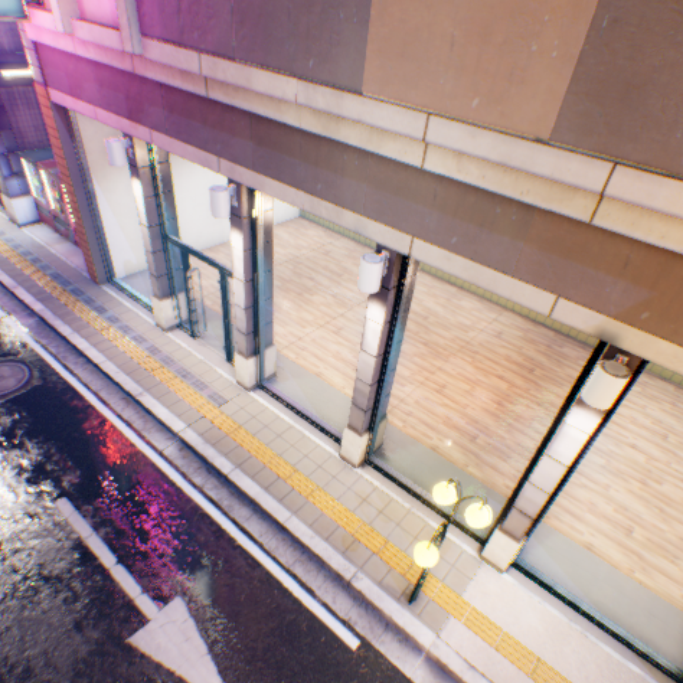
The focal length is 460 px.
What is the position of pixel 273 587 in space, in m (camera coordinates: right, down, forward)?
(-1.02, 3.67, 6.58)

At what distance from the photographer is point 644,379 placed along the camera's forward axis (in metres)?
11.3

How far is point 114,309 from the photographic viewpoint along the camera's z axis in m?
11.5

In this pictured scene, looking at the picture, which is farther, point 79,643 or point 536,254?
point 79,643

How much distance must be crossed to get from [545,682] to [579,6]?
730 cm

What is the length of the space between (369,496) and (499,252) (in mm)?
4749

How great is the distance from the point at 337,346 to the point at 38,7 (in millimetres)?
8409

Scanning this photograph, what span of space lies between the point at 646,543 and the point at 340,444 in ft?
18.0

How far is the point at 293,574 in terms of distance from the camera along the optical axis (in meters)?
6.77

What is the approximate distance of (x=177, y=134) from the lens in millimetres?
7605

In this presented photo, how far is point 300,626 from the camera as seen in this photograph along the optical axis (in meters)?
6.18

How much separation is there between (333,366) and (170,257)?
4297 mm

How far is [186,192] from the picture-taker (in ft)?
43.1

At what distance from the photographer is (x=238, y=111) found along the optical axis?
21.5 ft

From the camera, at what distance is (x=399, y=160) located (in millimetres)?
5133

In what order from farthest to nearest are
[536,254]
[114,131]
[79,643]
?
[114,131] → [79,643] → [536,254]

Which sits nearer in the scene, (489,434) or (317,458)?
(317,458)

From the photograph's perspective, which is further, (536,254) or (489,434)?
(489,434)

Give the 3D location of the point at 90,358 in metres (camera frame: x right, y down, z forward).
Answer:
(-5.47, 0.40, 9.99)

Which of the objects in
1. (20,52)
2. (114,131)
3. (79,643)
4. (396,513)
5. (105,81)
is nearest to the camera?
(79,643)

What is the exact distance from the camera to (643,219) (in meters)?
3.91

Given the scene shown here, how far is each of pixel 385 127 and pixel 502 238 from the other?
168cm

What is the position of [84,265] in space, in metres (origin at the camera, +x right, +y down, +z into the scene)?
(-7.16, -2.05, 13.00)
